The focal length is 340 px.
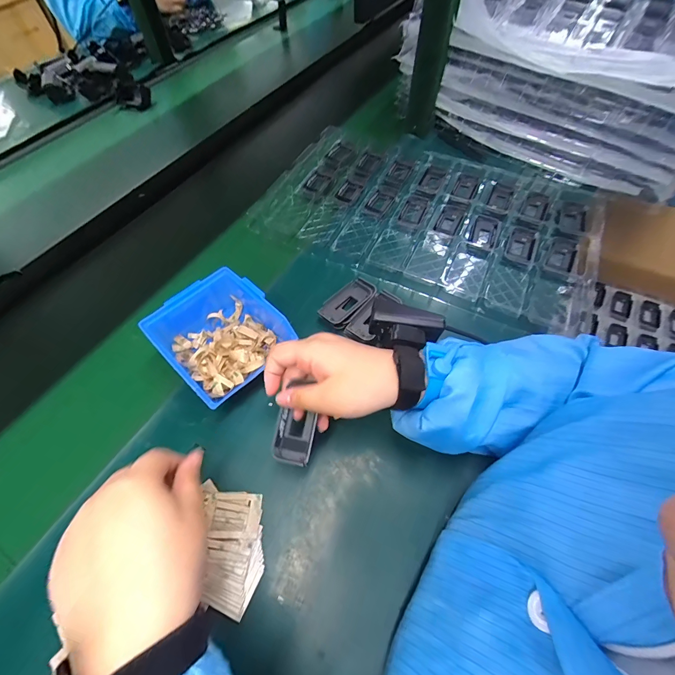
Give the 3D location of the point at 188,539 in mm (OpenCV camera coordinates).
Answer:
(-94, 128, 215)

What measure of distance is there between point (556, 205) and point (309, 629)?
2.154 ft

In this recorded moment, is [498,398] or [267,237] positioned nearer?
[498,398]

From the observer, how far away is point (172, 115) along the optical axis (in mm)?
790

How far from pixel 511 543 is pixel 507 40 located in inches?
25.79

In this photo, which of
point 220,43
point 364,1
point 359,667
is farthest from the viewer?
point 220,43

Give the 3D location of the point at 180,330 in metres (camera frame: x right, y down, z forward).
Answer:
(-0.196, -0.008, 0.423)

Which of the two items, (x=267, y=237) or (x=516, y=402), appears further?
(x=267, y=237)

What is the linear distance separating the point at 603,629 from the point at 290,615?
0.772 feet

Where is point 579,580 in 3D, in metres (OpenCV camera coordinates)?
(0.139, 0.140, 0.195)

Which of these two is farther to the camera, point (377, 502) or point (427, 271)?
point (427, 271)

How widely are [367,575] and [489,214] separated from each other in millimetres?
525

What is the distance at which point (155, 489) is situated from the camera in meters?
0.225

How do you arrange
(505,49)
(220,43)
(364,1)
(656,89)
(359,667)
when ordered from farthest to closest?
(220,43) → (364,1) → (505,49) → (656,89) → (359,667)

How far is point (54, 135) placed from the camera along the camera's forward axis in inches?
27.80

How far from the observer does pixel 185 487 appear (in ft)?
0.816

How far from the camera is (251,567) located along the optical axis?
30.8 cm

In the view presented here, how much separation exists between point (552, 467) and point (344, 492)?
0.622 ft

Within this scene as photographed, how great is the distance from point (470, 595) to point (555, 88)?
2.162 feet

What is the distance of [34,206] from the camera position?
717 millimetres

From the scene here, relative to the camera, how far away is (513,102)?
562mm

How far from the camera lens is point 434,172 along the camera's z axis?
606mm

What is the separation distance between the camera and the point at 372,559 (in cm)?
31.7
